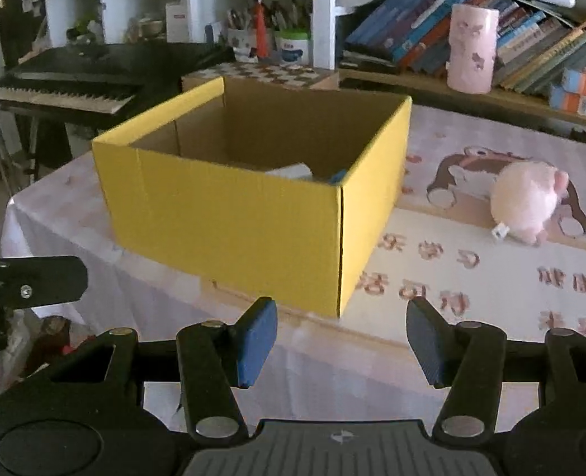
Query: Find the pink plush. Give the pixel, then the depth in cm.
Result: (528, 201), 35.8 centimeters
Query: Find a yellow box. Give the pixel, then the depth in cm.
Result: (243, 221), 30.2 centimeters
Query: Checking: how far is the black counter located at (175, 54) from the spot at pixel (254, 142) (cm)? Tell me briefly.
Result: This image doesn't seem to have a black counter in it.
